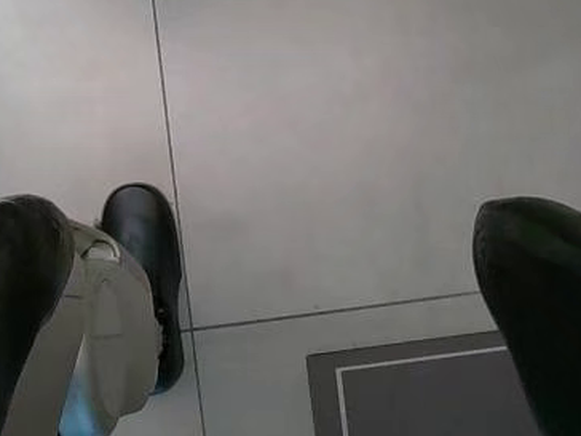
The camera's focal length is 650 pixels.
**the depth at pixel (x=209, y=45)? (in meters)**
0.604 meters

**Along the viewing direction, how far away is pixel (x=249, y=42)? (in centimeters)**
60.9 centimeters

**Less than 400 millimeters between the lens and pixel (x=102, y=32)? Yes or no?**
No

